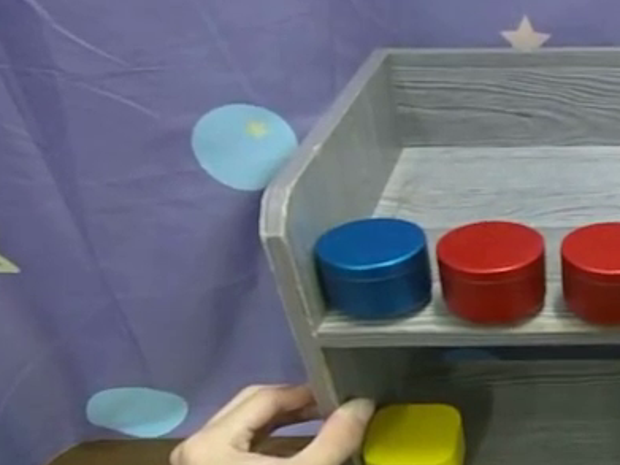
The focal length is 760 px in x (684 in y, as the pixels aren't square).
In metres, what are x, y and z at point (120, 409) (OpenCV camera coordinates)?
(-0.170, 0.186, 0.795)

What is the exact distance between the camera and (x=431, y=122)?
57.8 centimetres

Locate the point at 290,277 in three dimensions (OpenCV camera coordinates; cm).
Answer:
(-0.9, 2.3, 36.8)

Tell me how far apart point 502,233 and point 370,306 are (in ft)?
0.25

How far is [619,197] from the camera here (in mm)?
465

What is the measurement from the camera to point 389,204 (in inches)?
19.87

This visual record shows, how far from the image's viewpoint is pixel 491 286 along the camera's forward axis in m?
0.36

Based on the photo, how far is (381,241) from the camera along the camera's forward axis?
0.38 metres

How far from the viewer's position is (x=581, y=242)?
35.2 cm

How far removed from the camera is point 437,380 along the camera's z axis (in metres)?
0.56

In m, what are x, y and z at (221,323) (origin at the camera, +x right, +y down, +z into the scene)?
(-0.075, 0.089, 0.722)

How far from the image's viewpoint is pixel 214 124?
0.62 meters

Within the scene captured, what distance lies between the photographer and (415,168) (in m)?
0.55
